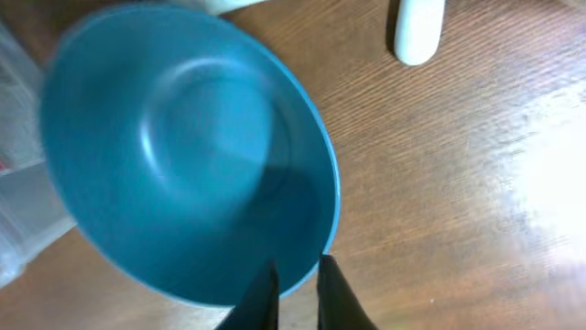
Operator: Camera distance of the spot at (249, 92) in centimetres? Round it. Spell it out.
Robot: Nineteen centimetres.
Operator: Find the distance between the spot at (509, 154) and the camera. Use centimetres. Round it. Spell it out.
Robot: Seventeen centimetres.
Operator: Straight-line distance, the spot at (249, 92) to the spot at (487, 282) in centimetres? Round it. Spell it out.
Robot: Twenty-one centimetres.
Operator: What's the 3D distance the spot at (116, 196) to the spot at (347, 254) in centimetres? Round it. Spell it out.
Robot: Seventeen centimetres.
